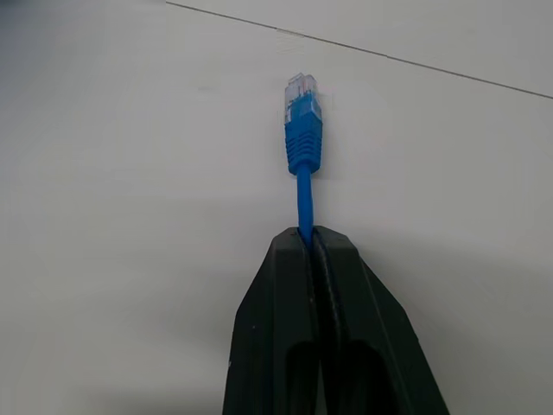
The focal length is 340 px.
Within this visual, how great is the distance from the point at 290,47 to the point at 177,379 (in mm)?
139

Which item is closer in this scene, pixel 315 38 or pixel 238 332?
pixel 238 332

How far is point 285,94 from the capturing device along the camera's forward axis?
0.136m

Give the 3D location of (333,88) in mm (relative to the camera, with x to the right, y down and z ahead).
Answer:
(25, -49, 139)

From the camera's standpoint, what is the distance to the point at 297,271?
0.227 feet

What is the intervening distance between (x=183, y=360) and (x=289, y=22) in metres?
0.151

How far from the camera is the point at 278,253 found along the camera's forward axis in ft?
0.243

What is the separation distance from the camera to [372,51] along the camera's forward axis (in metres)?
0.151

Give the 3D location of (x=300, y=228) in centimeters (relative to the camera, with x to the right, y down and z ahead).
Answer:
(0.8, 0.6, 9.2)

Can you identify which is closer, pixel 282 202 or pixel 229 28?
pixel 282 202

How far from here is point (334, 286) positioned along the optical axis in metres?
0.067

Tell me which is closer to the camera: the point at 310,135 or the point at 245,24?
the point at 310,135

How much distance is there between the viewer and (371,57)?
5.87 inches

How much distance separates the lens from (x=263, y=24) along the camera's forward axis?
164mm

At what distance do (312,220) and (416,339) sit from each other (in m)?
0.041

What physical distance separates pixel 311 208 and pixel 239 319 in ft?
0.126

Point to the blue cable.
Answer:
(304, 155)

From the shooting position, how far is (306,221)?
0.301ft

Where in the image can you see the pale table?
(103, 173)
